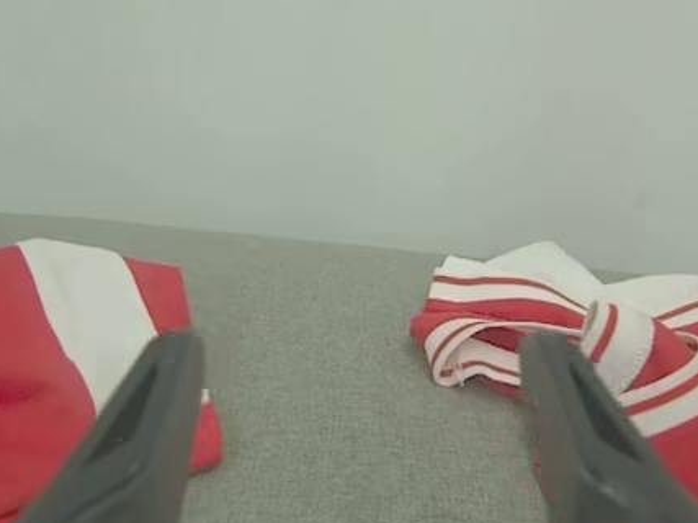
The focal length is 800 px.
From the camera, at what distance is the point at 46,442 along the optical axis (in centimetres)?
25.8

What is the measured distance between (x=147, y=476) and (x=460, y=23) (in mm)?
592

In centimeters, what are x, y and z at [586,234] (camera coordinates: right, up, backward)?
(20.5, 2.2, -68.9)

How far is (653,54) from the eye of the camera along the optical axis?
0.633m

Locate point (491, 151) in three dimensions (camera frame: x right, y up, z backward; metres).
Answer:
(0.118, 0.090, -0.665)

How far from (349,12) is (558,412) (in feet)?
1.880

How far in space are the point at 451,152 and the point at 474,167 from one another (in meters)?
0.023

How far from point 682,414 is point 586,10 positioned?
436 millimetres

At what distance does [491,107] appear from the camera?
2.135 feet

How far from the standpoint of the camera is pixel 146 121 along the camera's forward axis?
66.2 centimetres

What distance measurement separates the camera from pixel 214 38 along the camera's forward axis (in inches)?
25.03

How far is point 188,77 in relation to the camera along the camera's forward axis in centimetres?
64.8

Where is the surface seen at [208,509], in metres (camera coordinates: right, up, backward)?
(-0.048, -0.086, -0.266)

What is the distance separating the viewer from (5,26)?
0.636 m

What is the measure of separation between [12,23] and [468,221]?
404mm

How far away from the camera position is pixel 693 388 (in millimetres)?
271

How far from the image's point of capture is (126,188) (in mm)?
684

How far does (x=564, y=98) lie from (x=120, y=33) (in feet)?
1.169
